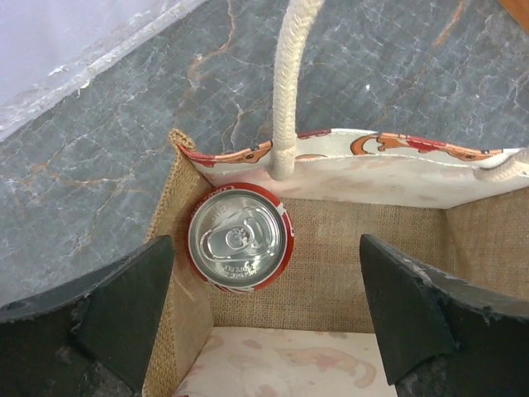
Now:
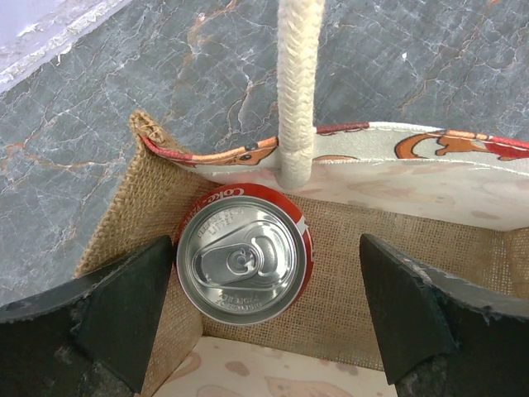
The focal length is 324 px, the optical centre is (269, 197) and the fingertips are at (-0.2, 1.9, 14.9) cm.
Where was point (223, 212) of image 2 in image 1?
[224, 201]
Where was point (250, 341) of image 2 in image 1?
[255, 325]
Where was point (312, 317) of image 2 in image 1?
[303, 298]
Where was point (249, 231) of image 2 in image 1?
[242, 214]
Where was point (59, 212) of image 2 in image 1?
[76, 221]
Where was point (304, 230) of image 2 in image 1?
[283, 212]
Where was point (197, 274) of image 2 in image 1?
[205, 252]
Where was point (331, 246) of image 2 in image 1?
[313, 236]
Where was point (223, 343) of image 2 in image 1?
[234, 329]
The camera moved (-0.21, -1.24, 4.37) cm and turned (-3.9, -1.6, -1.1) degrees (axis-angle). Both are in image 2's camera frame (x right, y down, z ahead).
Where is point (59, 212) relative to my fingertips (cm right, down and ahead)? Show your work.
Match in image 1: (76, 221)
Lens distortion: small
With the camera's turn undone = (76, 221) rotated by (3.9, 1.6, 1.1) degrees = (88, 195)
Parallax in x = 88 - 59 = 29 px
Pixels from centre = 88 - 269 = -181 px
Depth = (focal length × move right - pixels from centre × move ahead) / parallax = (324 × (-0.21) - (-181) × 4.37) / 29 = (-68.04 - (-790.97)) / 29 = 722.93 / 29 = 24.9 cm
Right of the camera ≈ -16.4 cm
Down from the camera ≈ 1.1 cm
From the fingertips = (right, down, depth) - fingertips = (-16.4, 1.1, 24.9) - (-0.2, 1.9, 14.9) = (-16.2, -0.8, 10.0) cm
Would the fingertips close on that exact spot? no
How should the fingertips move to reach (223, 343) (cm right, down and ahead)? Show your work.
Match in image 1: (234, 329)
Lens distortion: small
With the camera's turn undone = (234, 329) rotated by (3.9, 1.6, 1.1) degrees = (242, 303)
Parallax in y = 303 - 343 = -40 px
Pixels from centre = 303 - 197 = 106 px
Depth = (focal length × move down - pixels from centre × move ahead) / parallax = (324 × (-1.24) - 106 × 4.37) / (-40) = (-401.76 - 463.22) / (-40) = -864.98 / (-40) = 21.6 cm
Right of the camera = (x - centre x) × depth / focal length = (223 - 269) × 21.6 / 324 = -3.1 cm
Down from the camera = (y - centre y) × depth / focal length = (343 - 197) × 21.6 / 324 = 9.7 cm
From the fingertips = (right, down, depth) - fingertips = (-3.1, 9.7, 21.6) - (-0.2, 1.9, 14.9) = (-2.9, 7.8, 6.7) cm
Would the fingertips close on that exact spot? no
